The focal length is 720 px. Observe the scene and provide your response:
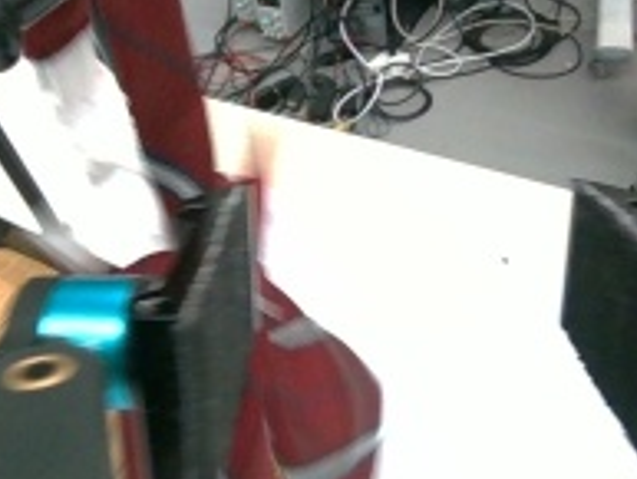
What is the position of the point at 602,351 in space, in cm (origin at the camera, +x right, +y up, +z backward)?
(3.7, -1.5, -9.3)

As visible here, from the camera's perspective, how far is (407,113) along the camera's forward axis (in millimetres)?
1421

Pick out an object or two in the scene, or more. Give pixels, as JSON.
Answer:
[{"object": "tie", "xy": [133, 1]}]

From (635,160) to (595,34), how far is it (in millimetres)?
420

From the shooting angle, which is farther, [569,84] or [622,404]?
[569,84]

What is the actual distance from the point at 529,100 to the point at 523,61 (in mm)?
142

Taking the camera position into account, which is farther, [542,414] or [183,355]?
[542,414]

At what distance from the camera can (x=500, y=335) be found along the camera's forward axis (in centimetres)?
26.6

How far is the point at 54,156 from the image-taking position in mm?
384

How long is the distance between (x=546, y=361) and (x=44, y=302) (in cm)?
21.1

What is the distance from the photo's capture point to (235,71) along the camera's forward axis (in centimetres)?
161.6

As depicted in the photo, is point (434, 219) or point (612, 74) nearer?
point (434, 219)

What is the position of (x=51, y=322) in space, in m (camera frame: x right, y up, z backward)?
(-0.028, -0.009, -0.077)

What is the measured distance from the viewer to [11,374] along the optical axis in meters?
0.068

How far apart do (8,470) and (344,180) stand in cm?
30.9

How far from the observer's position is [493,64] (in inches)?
58.96

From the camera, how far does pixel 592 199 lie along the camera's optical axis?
0.096 metres

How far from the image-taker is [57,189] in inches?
14.34
